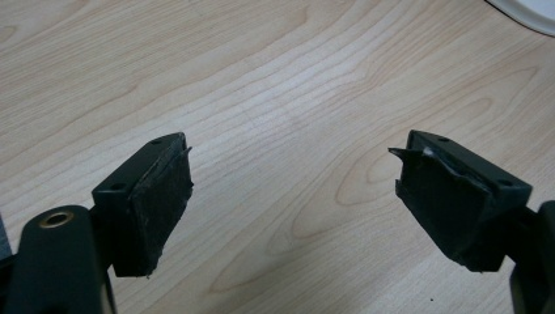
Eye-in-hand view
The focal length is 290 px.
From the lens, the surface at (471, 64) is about 19 centimeters away.
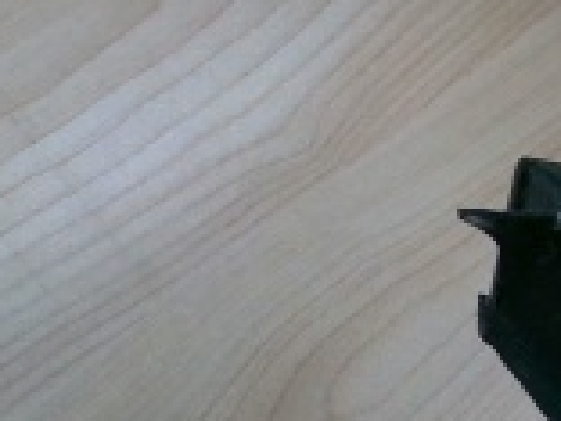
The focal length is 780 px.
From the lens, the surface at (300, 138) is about 22 centimeters away.
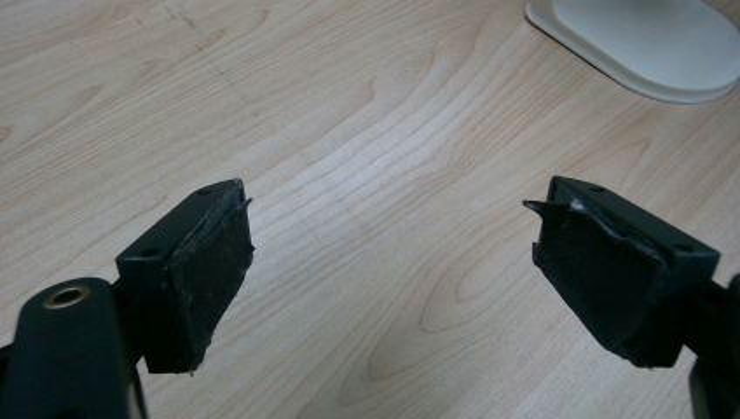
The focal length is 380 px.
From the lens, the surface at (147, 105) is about 22 centimeters away.
